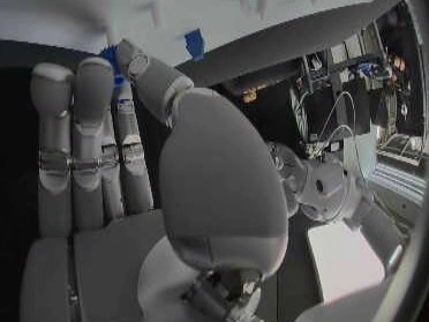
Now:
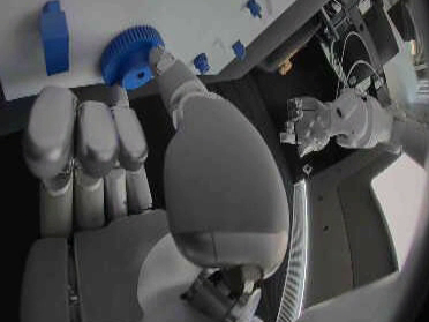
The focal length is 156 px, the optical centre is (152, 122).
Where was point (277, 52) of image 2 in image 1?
[248, 77]
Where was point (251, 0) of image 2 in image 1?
out of view
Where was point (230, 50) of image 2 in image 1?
[182, 40]
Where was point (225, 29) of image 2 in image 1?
out of view
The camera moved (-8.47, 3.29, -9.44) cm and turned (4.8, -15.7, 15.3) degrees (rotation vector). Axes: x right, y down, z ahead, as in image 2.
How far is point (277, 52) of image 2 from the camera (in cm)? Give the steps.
Match in image 1: (248, 77)
Lens distortion: too large to triangulate
Depth by eye ~ 102.3 cm
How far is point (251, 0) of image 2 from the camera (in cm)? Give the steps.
Match in image 1: out of view, so can't triangulate
Depth by eye ~ 14.4 cm
